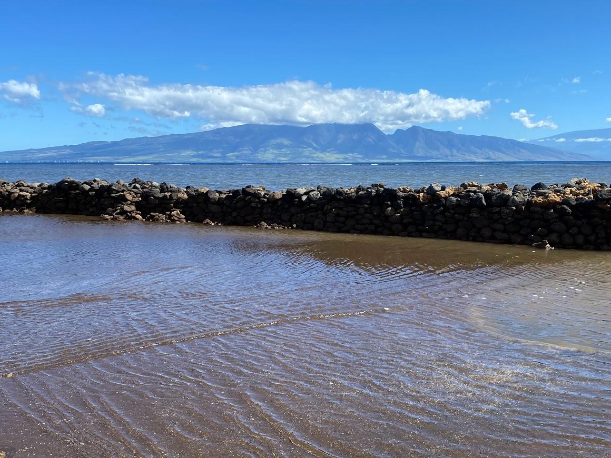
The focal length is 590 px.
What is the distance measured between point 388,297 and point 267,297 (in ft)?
6.02

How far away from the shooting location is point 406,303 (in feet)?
27.8

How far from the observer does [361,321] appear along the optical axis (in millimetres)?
7494

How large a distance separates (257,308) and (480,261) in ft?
20.2

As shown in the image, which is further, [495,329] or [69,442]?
[495,329]

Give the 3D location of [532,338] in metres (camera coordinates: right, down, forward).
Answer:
(2.62, 1.26, 6.69)

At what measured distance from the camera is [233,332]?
692 cm

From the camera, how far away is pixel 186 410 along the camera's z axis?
4.72 metres

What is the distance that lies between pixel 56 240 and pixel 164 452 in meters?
12.9

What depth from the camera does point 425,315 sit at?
7.79 metres

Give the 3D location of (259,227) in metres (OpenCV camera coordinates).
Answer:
(-1.49, -0.03, 19.23)

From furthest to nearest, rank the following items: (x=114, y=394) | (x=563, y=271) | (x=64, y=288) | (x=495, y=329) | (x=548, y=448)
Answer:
(x=563, y=271), (x=64, y=288), (x=495, y=329), (x=114, y=394), (x=548, y=448)

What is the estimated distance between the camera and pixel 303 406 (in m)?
4.79

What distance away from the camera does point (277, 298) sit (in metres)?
8.77

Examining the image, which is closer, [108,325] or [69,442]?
[69,442]

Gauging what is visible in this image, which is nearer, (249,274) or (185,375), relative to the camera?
(185,375)

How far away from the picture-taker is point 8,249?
13.9 m

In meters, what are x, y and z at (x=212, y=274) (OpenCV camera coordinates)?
(-1.69, 0.83, 10.78)

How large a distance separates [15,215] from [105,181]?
3.59m

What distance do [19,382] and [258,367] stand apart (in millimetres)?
2146

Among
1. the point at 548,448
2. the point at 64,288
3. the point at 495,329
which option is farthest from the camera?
the point at 64,288

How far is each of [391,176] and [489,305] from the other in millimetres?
72400

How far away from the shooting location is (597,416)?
180 inches
